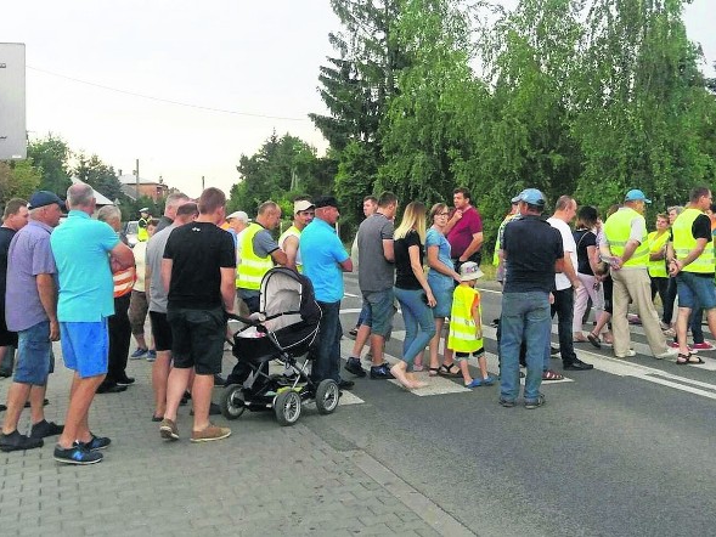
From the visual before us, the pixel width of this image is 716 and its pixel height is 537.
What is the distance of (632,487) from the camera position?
5463mm

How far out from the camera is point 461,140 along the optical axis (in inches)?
1513

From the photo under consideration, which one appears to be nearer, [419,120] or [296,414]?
[296,414]

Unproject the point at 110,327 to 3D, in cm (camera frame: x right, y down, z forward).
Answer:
(-265, 63, 892)

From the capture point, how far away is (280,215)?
29.9 feet

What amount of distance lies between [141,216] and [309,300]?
35.9 feet

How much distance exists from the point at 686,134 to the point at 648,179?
3.04 metres

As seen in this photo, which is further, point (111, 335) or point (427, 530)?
point (111, 335)

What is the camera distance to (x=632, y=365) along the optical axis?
984cm

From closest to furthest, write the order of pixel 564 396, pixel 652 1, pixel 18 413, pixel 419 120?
pixel 18 413 < pixel 564 396 < pixel 652 1 < pixel 419 120

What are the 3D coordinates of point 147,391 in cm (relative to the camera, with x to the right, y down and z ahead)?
(-224, 131, 887)

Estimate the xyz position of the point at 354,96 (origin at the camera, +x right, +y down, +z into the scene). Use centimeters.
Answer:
(-21, -992, 4794)

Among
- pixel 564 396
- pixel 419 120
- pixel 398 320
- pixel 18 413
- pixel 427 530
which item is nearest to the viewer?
pixel 427 530

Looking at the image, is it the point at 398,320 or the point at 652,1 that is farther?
the point at 652,1

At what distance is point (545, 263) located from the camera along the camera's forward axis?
776cm

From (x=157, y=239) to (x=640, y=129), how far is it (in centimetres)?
2784

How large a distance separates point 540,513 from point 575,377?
4373 millimetres

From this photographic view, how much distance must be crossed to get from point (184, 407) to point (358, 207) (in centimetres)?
4147

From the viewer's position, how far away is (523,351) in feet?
31.3

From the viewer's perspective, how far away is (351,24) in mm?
48193

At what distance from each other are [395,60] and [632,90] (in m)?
16.6

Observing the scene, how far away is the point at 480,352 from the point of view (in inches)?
348

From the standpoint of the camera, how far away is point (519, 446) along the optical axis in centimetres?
650
